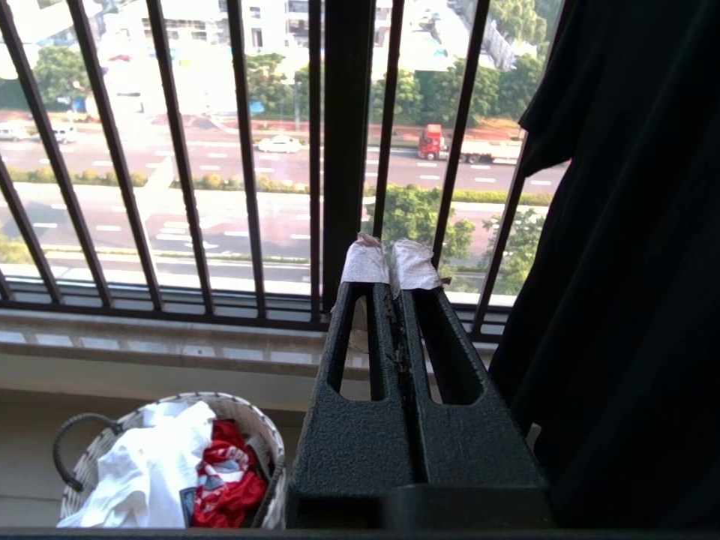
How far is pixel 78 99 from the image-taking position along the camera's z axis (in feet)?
2.98

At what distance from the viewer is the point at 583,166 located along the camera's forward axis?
418 mm

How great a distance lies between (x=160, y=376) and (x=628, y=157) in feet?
4.12

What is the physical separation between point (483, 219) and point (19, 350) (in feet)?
3.94

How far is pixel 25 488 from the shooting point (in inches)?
46.52

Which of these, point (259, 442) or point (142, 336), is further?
point (142, 336)

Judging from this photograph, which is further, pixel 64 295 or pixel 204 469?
pixel 64 295

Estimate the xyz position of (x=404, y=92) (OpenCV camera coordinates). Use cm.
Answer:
(8.3, -32.8, 90.3)

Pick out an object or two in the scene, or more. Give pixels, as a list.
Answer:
- basket [271, 435]

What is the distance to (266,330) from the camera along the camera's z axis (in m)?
1.23

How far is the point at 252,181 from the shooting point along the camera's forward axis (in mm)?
971

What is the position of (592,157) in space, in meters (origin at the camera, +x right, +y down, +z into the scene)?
(0.191, -0.092, 0.403)

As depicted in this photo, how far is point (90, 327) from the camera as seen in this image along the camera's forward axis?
1226mm

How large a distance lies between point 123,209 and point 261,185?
33.1 cm

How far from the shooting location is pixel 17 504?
1.16 m

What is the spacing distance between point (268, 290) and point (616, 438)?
3.094 feet

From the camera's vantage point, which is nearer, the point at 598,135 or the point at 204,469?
the point at 598,135

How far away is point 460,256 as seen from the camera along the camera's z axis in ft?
3.94
